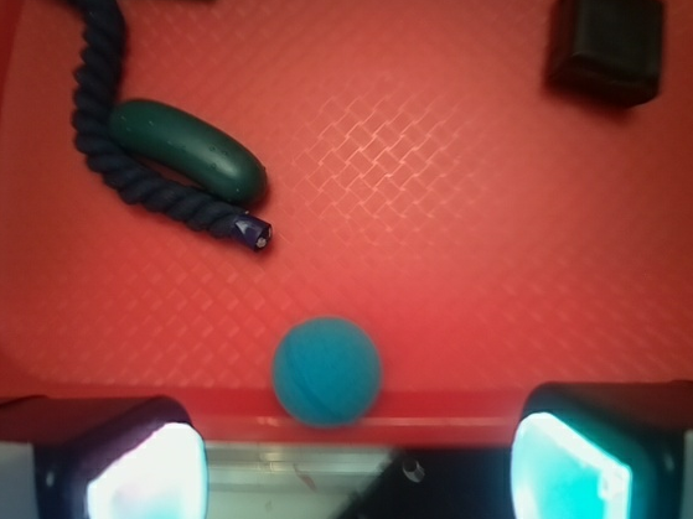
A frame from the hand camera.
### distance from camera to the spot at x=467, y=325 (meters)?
0.172m.

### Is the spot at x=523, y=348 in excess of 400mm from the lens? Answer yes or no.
No.

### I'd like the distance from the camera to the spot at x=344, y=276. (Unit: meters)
0.176m.

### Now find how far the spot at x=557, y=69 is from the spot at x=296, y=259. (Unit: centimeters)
13.7cm.

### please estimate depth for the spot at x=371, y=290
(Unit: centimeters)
17.5cm.

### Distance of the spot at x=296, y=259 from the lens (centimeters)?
17.8cm.

